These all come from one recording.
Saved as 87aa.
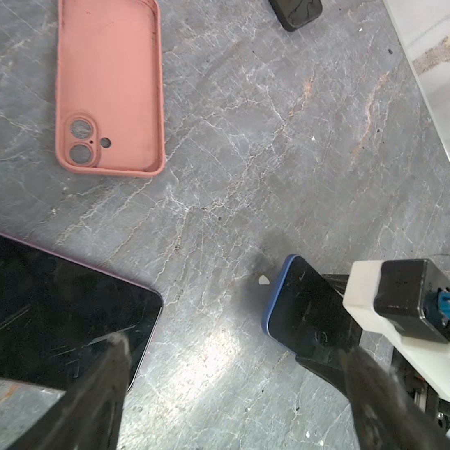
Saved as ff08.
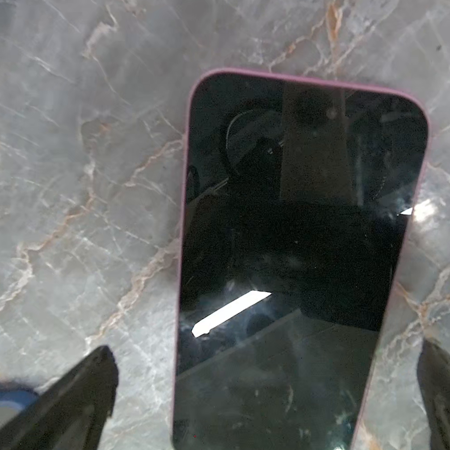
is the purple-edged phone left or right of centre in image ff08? right
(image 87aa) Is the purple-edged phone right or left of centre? left
